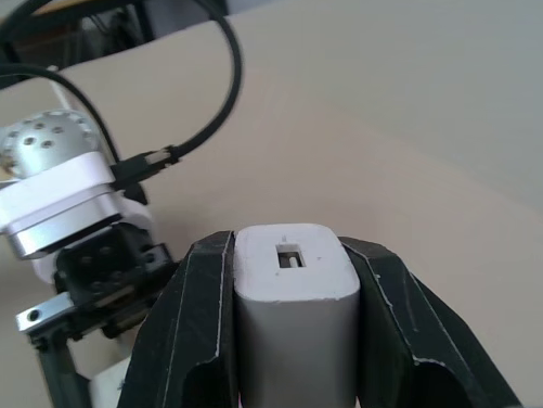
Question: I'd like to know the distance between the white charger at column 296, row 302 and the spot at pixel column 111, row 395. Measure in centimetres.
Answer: 15.4 cm

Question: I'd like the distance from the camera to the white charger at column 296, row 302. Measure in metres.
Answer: 0.070 m

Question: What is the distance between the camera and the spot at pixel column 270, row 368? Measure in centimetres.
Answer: 7.4 cm

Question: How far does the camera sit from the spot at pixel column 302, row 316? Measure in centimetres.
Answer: 7.1 cm

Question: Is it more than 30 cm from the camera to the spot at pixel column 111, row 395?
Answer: no

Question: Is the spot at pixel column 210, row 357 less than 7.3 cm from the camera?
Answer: yes

